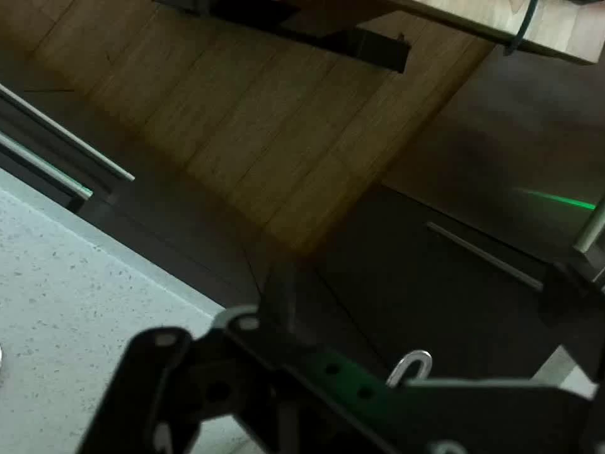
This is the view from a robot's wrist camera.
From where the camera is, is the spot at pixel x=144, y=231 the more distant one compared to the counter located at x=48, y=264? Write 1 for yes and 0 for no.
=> 1
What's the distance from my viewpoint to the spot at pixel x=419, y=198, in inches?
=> 44.3 inches
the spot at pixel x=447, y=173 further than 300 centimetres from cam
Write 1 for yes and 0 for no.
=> 0
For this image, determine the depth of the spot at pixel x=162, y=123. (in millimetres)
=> 1203 millimetres
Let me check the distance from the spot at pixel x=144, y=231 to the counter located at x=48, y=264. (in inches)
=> 6.7 inches
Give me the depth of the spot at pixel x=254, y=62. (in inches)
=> 47.9 inches
